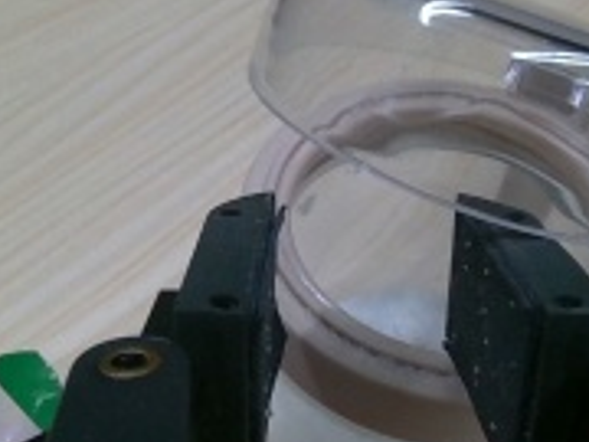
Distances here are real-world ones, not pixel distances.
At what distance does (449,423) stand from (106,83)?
238 mm

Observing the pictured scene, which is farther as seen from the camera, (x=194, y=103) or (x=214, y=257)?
(x=194, y=103)

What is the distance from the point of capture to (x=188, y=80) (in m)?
0.309

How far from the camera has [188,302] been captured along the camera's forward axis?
0.080 m

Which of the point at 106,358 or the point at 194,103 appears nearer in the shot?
the point at 106,358

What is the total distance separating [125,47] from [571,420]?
0.286m

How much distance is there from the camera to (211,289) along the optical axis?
0.083m

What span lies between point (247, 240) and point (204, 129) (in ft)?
0.648

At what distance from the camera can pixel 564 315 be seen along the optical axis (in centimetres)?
7.6

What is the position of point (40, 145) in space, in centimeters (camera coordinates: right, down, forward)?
(-9.9, -2.9, 28.2)

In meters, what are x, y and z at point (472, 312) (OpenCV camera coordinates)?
(0.025, 0.013, 0.098)

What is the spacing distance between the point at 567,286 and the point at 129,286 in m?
0.178

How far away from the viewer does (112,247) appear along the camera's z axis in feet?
0.812

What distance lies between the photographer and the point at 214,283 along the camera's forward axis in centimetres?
8.5

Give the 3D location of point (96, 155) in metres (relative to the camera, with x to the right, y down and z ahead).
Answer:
(-0.076, -0.025, 0.278)

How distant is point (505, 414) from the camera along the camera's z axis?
0.085 metres

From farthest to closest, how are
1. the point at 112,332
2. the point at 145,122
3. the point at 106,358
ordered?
1. the point at 145,122
2. the point at 112,332
3. the point at 106,358

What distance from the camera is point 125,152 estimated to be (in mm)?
279

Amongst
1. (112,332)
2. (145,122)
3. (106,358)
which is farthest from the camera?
(145,122)

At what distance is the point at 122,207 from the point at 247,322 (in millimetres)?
191

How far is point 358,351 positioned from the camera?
10.7 centimetres
